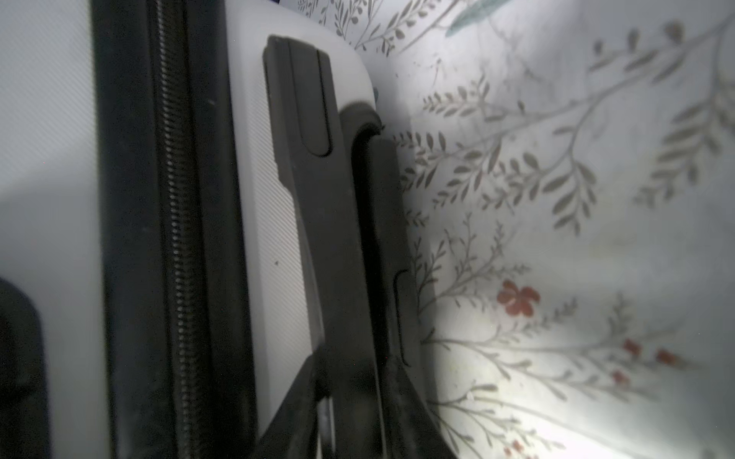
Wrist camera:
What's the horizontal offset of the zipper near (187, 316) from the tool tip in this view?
left 4.8 centimeters
